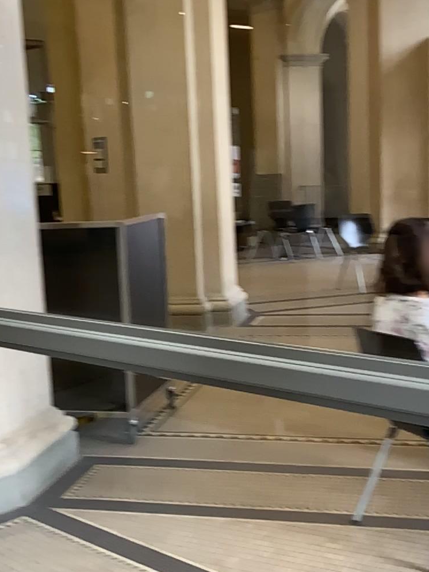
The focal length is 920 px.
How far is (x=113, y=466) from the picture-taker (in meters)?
4.43

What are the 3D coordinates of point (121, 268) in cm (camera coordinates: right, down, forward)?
(-49, -9, 486)

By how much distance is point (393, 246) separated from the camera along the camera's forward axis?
3262mm

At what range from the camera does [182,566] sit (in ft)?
10.9

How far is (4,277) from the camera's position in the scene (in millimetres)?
4138

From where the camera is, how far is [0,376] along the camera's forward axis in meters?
4.11

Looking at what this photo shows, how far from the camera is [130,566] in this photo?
3347 millimetres

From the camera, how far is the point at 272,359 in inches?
53.8

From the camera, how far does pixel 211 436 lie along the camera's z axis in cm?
483

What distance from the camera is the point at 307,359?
1331 millimetres

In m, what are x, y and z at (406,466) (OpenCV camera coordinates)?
(0.90, 0.85, 4.32)
